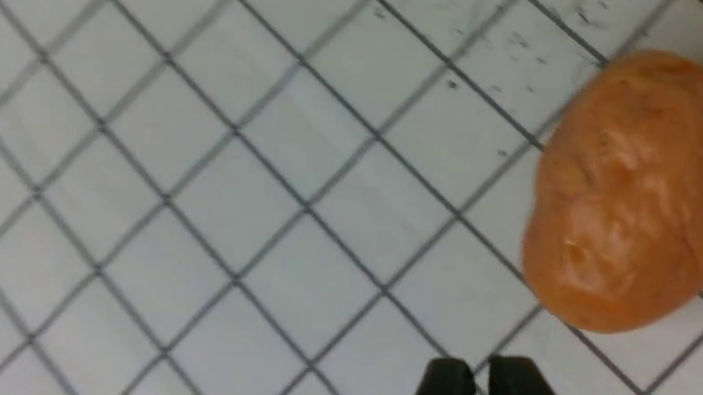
[INFO] measured depth of the orange-brown potato at pixel column 637, row 191 (centimetres): 22.7
[INFO] farther one between the spot at column 689, row 233 and the spot at column 446, row 256: spot at column 446, row 256
[INFO] the spot at column 556, row 277 range from camera (centimetres): 24.2
